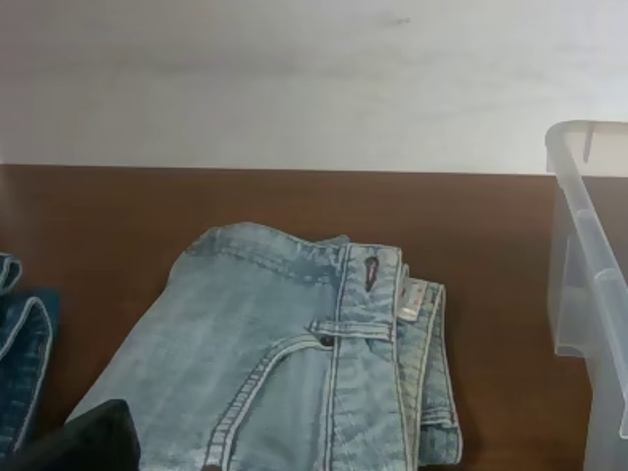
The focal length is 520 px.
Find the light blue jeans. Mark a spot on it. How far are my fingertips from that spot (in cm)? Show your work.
Where the fingertips would meet: pixel (387, 426), depth ~ 9.5 cm
Light blue jeans: pixel (272, 371), depth ~ 29.7 cm
Forward = object depth - fingertip depth = 29.7 - 9.5 = 20.2 cm
Right of the fingertips ~ -6.8 cm
Down from the fingertips ~ 4.0 cm
Distance = sqrt(forward**2 + right**2 + down**2) = sqrt(20.2**2 + (-6.8)**2 + 4.0**2) = 21.7 cm
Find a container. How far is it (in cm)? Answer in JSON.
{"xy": [627, 315], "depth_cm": 17.9}
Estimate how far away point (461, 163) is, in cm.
62.7
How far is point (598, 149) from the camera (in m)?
0.357
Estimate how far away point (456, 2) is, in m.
0.537
